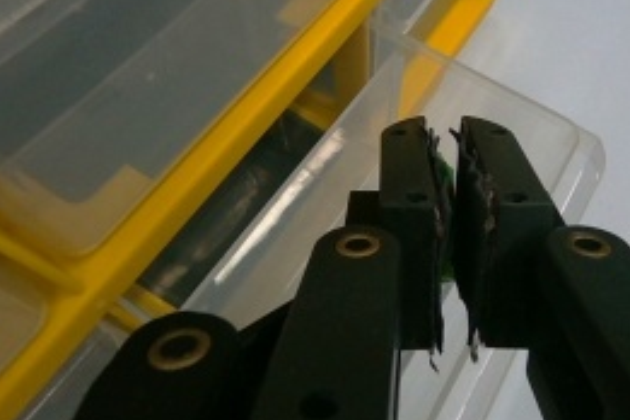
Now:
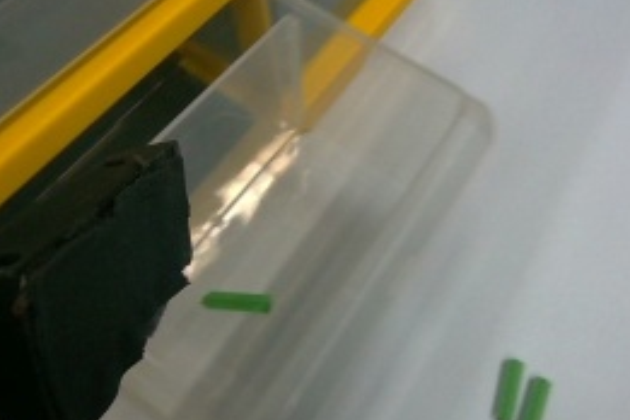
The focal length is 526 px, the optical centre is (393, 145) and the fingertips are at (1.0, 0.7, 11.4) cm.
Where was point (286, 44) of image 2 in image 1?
[391, 79]
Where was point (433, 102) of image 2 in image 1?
[545, 134]
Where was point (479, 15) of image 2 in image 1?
[546, 32]
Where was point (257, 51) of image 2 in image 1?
[368, 90]
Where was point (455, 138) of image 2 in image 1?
[571, 171]
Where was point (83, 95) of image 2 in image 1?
[228, 144]
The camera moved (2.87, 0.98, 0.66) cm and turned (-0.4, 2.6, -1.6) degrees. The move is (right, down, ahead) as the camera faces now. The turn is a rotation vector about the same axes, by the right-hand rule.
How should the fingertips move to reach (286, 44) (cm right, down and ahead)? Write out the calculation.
Match in image 1: (391, 79)
Lens distortion: small
With the camera's turn undone = (391, 79) rotated by (0.4, -2.6, 1.6) degrees = (369, 75)
Disparity in x = 369 - 286 = 83 px
Pixels from centre = 369 - 393 = -24 px
Depth = (focal length * move right - pixels from centre * move ahead) / disparity = (526 * 2.87 - (-24) * 0.66) / 83 = (1509.62 - (-15.84)) / 83 = 1525.46 / 83 = 18.4 cm
Right of the camera = (x - centre x) * depth / focal length = (286 - 393) * 18.4 / 526 = -3.7 cm
Down from the camera = (y - centre y) * depth / focal length = (44 - 145) * 18.4 / 526 = -3.5 cm
From the fingertips = (right, down, depth) - fingertips = (-3.7, -3.5, 18.4) - (1.0, 0.7, 11.4) = (-4.7, -4.2, 7.0) cm
Would closing now pinch that exact spot? no
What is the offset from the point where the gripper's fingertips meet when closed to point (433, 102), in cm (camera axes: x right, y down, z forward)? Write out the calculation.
Match in image 1: (545, 134)
Lens distortion: small
With the camera's turn undone = (545, 134) rotated by (0.4, -2.6, 1.6) degrees = (520, 134)
Disparity in x = 520 - 433 = 87 px
Pixels from centre = 520 - 393 = 127 px
Depth = (focal length * move right - pixels from centre * move ahead) / disparity = (526 * 2.87 - 127 * 0.66) / 87 = (1509.62 - 83.82) / 87 = 1425.8 / 87 = 16.4 cm
Right of the camera = (x - centre x) * depth / focal length = (433 - 393) * 16.4 / 526 = 1.2 cm
Down from the camera = (y - centre y) * depth / focal length = (102 - 145) * 16.4 / 526 = -1.3 cm
From the fingertips = (right, down, depth) - fingertips = (1.2, -1.3, 16.4) - (1.0, 0.7, 11.4) = (0.2, -2.0, 5.0) cm
Would closing now pinch that exact spot? no
